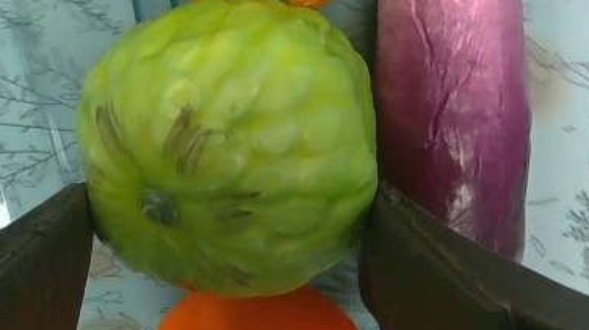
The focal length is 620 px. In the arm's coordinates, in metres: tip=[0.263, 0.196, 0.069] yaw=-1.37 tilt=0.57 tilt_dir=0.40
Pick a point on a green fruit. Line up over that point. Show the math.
Green fruit: at (226, 127)
Going straight down, the gripper lands at: (229, 198)
Offset right in the image: about 0.002 m
Offset up in the image: about 0.027 m
Image right, in the arm's axes = (cos(yaw), sin(yaw)) = (cos(-1.37), sin(-1.37)) = (0.199, -0.980)
Image up, in the arm's axes = (-sin(yaw), cos(yaw)) = (0.980, 0.199)
Move = offset right * image right + offset up * image up = 0.002 * (0.199, -0.980) + 0.027 * (0.980, 0.199) = (0.027, 0.003) m
Target = tip + move = (0.263, 0.196) + (0.027, 0.003) = (0.290, 0.199) m
Length of the move = sqrt(0.027^2 + 0.003^2) = 0.027 m
Lined up to begin with (within 0.02 m)? 0.027 >= 0.02, so no
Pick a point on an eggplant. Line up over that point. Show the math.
Eggplant: at (451, 88)
Going straight down, the gripper lands at: (229, 198)
Offset right in the image: about 0.052 m
Offset up in the image: about 0.025 m
Image right, in the arm's axes = (cos(yaw), sin(yaw)) = (cos(-1.37), sin(-1.37)) = (0.199, -0.980)
Image up, in the arm's axes = (-sin(yaw), cos(yaw)) = (0.980, 0.199)
Move = offset right * image right + offset up * image up = 0.052 * (0.199, -0.980) + 0.025 * (0.980, 0.199) = (0.035, -0.046) m
Target = tip + move = (0.263, 0.196) + (0.035, -0.046) = (0.298, 0.150) m
Length of the move = sqrt(0.035^2 + (-0.046)^2) = 0.058 m
Lined up to begin with (within 0.02 m)? 0.058 >= 0.02, so no
